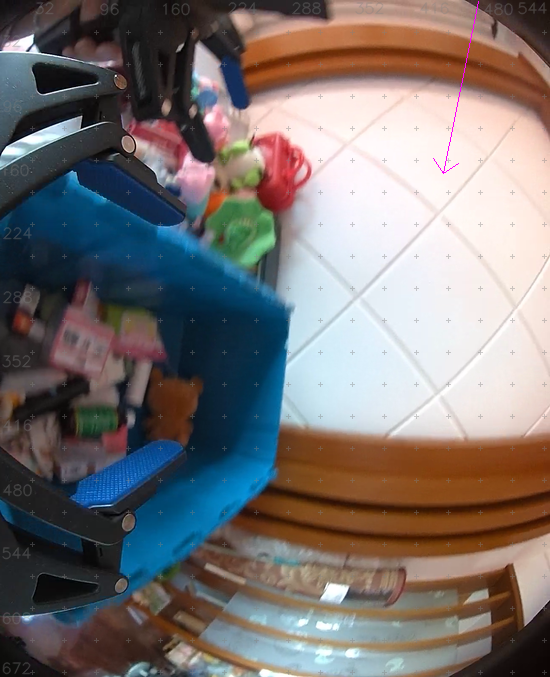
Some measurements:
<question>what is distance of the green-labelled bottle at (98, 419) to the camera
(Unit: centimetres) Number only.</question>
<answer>35</answer>
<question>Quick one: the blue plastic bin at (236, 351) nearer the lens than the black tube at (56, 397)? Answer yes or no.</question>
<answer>No</answer>
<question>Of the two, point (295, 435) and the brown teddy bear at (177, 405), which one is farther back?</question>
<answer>point (295, 435)</answer>
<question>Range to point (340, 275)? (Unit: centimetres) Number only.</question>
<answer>80</answer>
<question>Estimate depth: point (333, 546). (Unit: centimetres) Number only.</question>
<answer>68</answer>
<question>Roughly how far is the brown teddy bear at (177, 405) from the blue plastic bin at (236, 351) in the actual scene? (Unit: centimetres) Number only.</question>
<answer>19</answer>
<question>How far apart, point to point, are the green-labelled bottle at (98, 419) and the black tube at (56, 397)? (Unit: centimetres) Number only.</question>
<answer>8</answer>
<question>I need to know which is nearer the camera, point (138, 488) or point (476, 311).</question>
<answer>point (138, 488)</answer>
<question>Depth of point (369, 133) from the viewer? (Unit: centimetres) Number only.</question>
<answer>71</answer>
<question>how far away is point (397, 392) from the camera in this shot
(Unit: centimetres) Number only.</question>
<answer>74</answer>
